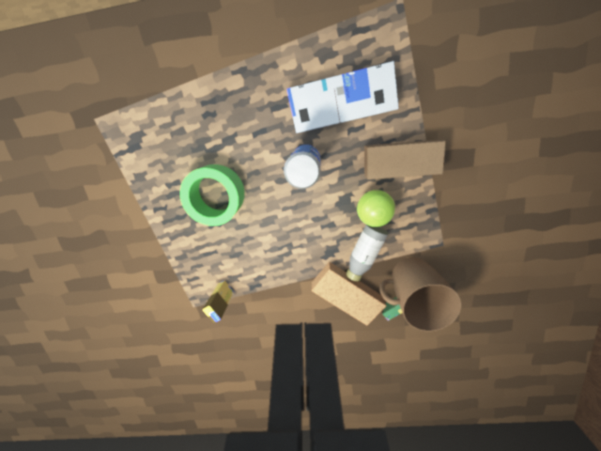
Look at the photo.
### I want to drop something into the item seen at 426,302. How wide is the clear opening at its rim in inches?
3.7

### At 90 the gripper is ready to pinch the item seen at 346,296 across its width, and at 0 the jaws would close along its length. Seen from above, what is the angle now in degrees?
36

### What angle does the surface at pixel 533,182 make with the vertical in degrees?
90

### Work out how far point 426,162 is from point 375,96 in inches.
5.5

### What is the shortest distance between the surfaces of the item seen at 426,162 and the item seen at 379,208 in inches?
0.9

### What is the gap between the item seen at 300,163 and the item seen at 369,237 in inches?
5.5

